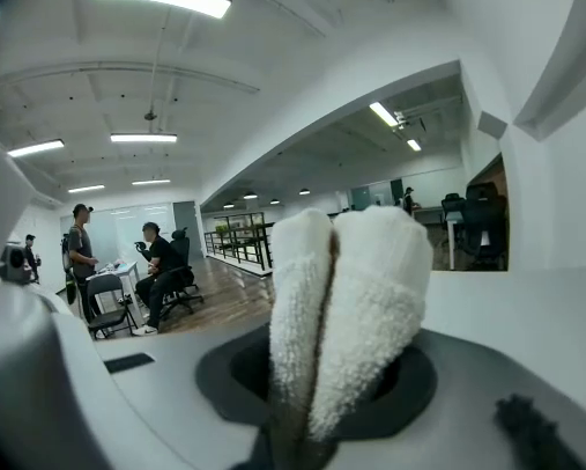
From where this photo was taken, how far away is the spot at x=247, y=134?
The camera is 3.09 metres from the spot at x=247, y=134.
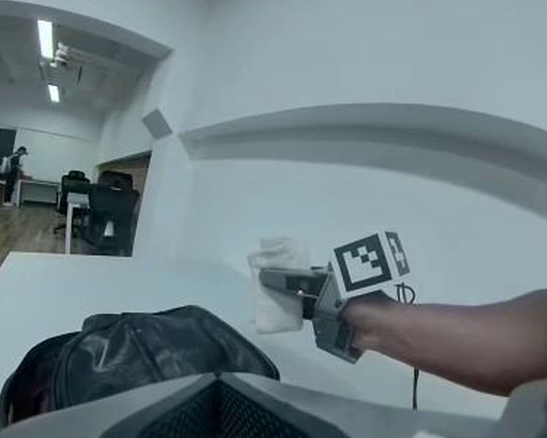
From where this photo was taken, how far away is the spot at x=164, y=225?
The camera is 1.51 metres from the spot at x=164, y=225.
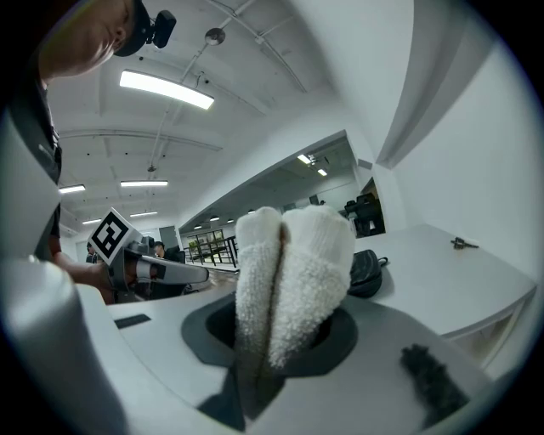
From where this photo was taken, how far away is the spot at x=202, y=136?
The camera is 2.48 metres from the spot at x=202, y=136.
